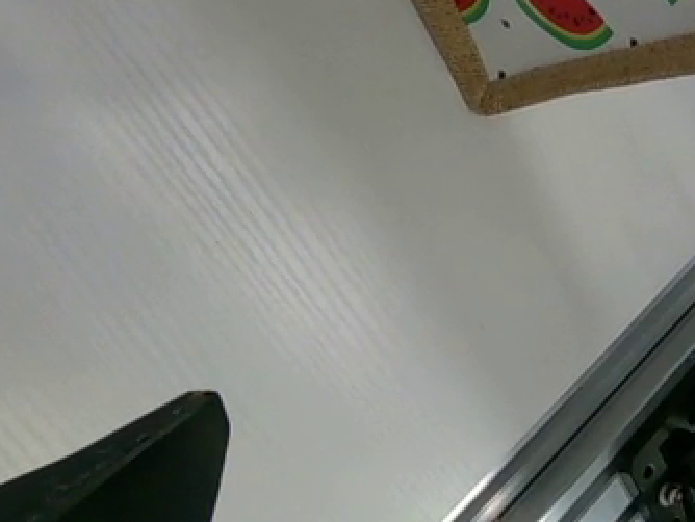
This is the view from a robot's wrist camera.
### Order the spot at pixel (217, 329) and the spot at pixel (523, 410) by distance to the camera: which is closest?
The spot at pixel (217, 329).

### Order the spot at pixel (371, 429) and the spot at pixel (666, 202) by distance to the camera: which is closest?
The spot at pixel (371, 429).

### Order the spot at pixel (535, 115) and the spot at pixel (608, 34) by distance to the camera: which is closest?
The spot at pixel (608, 34).

